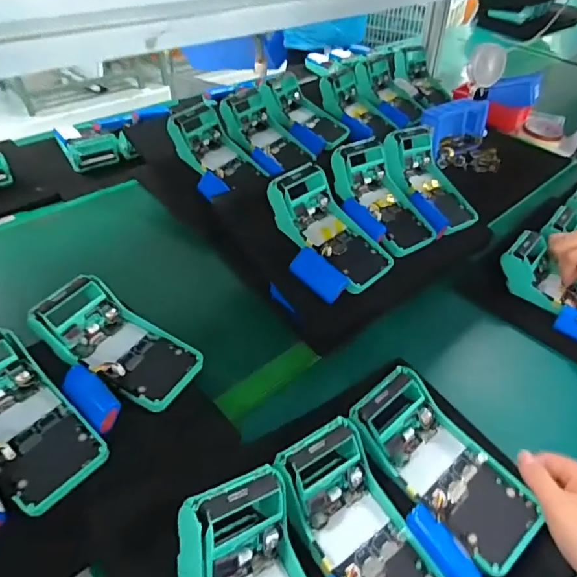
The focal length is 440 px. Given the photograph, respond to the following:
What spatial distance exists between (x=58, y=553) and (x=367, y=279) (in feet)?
1.247

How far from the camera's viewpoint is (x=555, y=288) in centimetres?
58.8

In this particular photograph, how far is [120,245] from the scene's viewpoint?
851 mm

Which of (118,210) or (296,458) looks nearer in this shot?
(296,458)

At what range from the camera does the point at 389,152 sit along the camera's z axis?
626 millimetres

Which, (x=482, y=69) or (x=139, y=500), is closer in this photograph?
(x=139, y=500)

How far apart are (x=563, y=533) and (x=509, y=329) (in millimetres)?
278

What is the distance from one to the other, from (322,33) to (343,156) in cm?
127.8

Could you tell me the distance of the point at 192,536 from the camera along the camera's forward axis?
0.319 m

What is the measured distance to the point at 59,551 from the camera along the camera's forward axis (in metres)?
0.387

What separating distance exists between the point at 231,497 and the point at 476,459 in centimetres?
22.7

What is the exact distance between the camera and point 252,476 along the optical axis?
1.151 feet

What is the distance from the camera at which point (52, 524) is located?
1.301 feet

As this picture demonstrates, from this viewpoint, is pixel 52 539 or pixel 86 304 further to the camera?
pixel 86 304

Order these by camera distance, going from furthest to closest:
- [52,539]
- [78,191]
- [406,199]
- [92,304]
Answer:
1. [78,191]
2. [406,199]
3. [92,304]
4. [52,539]

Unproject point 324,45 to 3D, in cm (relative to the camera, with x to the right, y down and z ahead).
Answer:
(13.6, -91.1, 159.8)

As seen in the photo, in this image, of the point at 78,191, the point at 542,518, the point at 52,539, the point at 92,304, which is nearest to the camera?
the point at 542,518

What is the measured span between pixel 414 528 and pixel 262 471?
0.138m

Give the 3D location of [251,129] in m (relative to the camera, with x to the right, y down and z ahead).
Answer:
(-0.062, -0.278, 0.766)

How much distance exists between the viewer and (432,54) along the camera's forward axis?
105.2 centimetres

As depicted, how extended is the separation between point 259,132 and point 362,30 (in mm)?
1073

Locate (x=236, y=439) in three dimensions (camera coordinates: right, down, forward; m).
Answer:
(-0.050, 0.150, 0.463)

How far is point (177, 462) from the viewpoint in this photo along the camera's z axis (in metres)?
0.438
